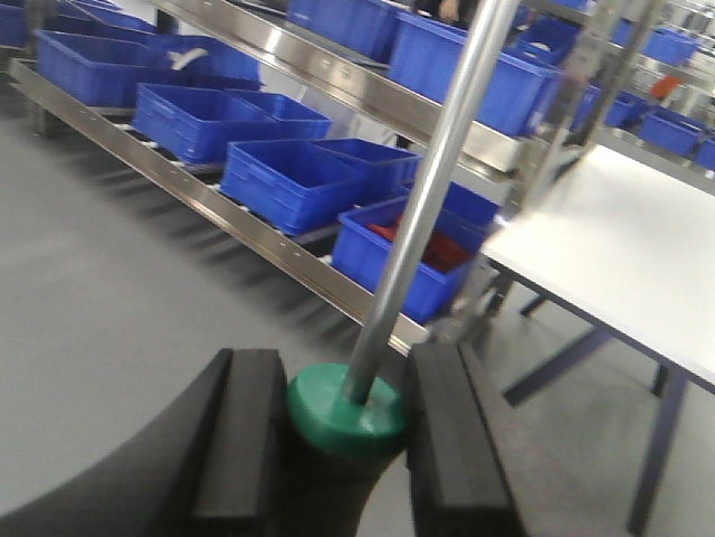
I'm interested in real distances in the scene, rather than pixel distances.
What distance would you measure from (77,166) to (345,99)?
147.1 centimetres

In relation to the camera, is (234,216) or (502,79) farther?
(234,216)

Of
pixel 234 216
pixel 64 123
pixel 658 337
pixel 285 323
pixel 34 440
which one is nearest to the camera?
pixel 658 337

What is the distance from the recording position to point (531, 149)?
4.209 feet

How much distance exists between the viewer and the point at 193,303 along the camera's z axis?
6.023 ft

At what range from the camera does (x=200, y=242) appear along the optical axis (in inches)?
83.73

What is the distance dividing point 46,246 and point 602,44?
1742 mm

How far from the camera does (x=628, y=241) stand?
1.364 m

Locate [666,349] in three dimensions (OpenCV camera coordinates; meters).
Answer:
(0.576, 0.189, 1.002)

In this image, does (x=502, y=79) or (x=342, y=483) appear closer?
(x=342, y=483)

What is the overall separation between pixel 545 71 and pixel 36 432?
4.560 feet

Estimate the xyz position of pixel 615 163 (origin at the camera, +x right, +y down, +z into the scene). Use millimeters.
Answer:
(919, -273, 1899)

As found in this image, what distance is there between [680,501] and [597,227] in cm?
98.3

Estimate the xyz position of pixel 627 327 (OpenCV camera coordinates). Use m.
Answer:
(0.519, 0.153, 1.027)

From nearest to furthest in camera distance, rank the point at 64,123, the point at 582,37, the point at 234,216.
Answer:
the point at 582,37 < the point at 234,216 < the point at 64,123

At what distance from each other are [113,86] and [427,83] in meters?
1.291

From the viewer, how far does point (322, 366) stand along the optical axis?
0.383 ft

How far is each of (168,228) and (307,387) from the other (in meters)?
2.142

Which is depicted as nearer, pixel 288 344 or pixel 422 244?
pixel 422 244

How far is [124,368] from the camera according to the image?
1.547m

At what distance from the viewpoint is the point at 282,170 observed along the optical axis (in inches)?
79.64

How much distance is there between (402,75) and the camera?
1.312 metres

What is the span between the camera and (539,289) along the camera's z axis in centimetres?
110.1
